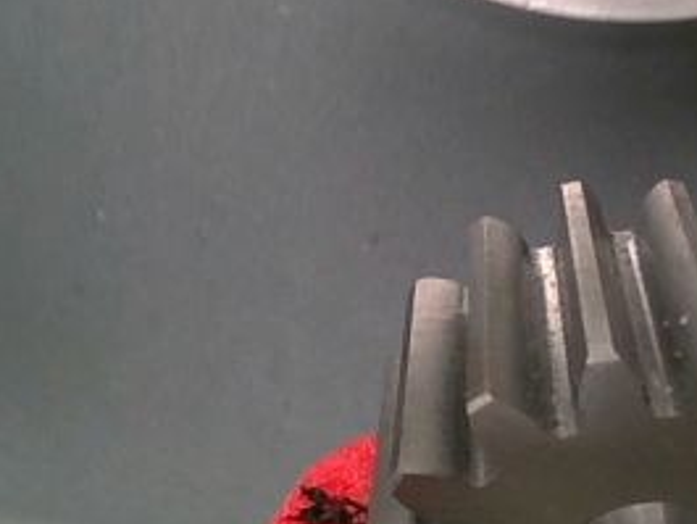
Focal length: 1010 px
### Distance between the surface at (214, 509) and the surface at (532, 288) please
0.188m.

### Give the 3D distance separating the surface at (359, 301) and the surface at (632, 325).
0.131m.

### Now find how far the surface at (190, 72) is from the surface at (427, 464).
0.119m.

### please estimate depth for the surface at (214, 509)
0.256m.

